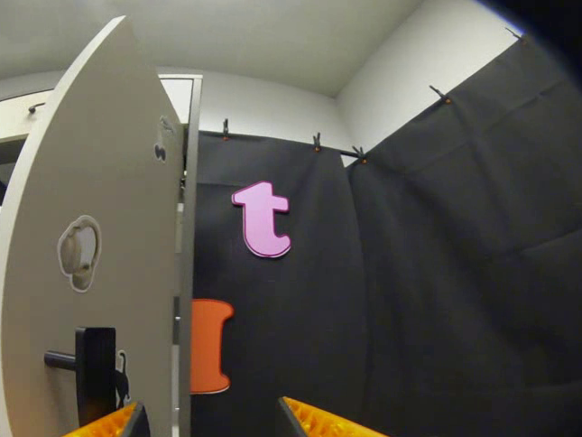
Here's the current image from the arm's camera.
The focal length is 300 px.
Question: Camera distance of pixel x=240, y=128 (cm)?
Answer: 162.1 cm.

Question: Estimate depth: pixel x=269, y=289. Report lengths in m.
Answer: 0.796 m.

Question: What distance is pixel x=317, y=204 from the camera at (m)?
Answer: 0.974 m.

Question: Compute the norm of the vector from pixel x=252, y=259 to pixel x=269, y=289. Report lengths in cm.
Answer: 11.0 cm.

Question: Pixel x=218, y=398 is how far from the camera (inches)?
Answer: 24.1 in.

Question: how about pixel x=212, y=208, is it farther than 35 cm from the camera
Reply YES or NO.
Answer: YES.

